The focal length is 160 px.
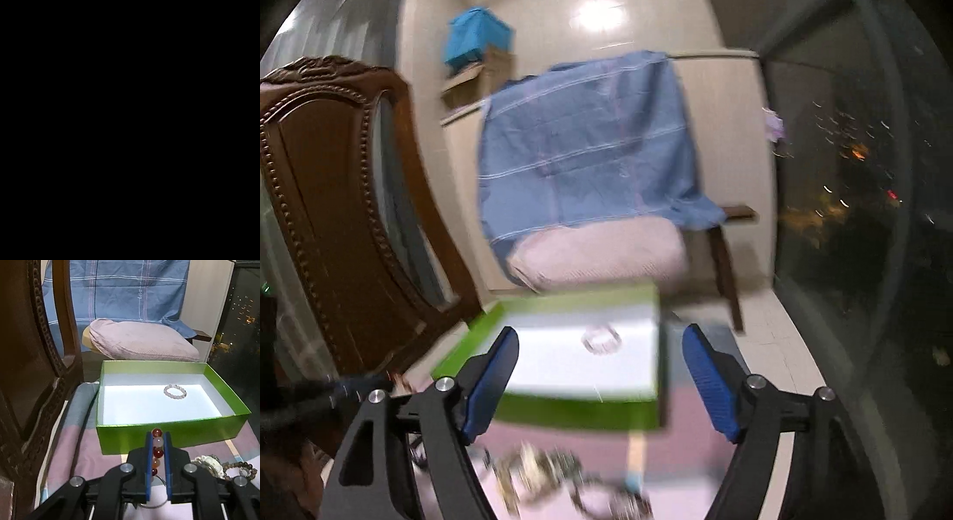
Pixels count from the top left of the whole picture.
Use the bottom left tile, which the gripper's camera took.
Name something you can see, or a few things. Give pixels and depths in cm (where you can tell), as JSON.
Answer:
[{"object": "pink pillow", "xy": [141, 340], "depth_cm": 49.1}, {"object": "pale bead bracelet", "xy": [174, 391]}, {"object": "blue sheet", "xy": [125, 280], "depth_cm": 85.2}, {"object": "green box", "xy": [173, 436]}]

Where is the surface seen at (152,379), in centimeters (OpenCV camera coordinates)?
(5.8, -2.7, 41.6)

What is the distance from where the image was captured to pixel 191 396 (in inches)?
15.66

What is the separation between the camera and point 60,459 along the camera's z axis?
0.201 metres

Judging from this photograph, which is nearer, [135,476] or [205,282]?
[135,476]

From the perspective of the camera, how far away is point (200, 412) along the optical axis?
1.142ft

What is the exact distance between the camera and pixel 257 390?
29.51 inches

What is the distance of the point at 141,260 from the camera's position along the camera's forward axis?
2.565 feet

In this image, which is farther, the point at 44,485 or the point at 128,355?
the point at 128,355

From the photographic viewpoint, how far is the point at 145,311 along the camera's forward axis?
96.8 centimetres

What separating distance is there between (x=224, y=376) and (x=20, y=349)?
1264 millimetres

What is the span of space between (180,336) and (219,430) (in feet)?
1.544

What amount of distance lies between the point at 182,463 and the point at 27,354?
0.657 ft

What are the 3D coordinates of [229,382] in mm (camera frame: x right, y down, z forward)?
(720, -62, 1027)

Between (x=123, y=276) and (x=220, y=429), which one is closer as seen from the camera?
(x=220, y=429)

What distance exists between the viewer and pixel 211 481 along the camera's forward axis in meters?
0.056

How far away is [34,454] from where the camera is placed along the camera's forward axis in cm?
15.8

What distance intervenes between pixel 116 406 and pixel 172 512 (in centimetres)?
23.9
